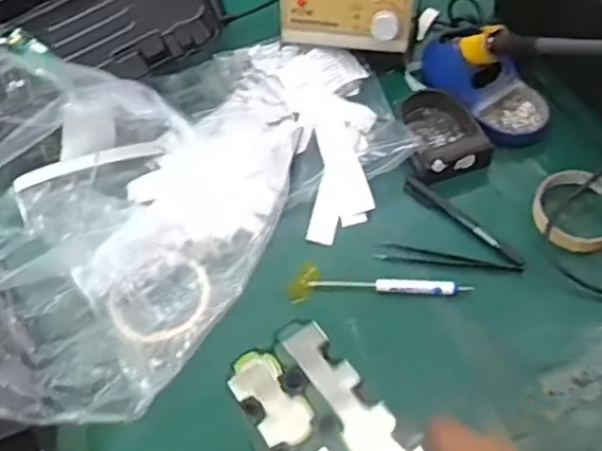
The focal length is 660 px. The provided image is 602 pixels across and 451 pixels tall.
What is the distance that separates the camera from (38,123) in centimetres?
61.2

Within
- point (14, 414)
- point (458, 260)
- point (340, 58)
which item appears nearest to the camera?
point (14, 414)

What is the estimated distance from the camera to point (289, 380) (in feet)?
1.409

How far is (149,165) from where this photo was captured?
68.9 cm

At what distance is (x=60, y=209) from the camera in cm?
64.2

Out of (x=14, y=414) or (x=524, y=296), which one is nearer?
(x=14, y=414)

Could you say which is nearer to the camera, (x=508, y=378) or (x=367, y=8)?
(x=508, y=378)

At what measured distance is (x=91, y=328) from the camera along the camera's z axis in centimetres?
54.0

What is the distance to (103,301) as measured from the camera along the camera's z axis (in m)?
0.556

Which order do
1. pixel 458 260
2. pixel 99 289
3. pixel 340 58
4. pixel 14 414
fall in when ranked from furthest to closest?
pixel 340 58
pixel 458 260
pixel 99 289
pixel 14 414

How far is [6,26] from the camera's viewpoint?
2.303 feet

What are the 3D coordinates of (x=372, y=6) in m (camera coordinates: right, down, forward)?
(0.073, -0.225, 0.670)

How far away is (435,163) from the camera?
2.103 ft

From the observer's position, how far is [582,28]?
0.671 m

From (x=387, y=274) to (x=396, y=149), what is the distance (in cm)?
12.6

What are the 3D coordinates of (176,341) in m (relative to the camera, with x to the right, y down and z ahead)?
(-0.102, 0.094, 0.548)

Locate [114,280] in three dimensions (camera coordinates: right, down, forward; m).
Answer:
(-0.158, 0.046, 0.566)

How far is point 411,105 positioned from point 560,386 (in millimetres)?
329

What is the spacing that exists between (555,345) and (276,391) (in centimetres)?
27.9

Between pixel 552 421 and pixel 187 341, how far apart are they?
0.984ft

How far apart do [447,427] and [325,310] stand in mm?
174

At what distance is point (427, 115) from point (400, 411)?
0.318 metres
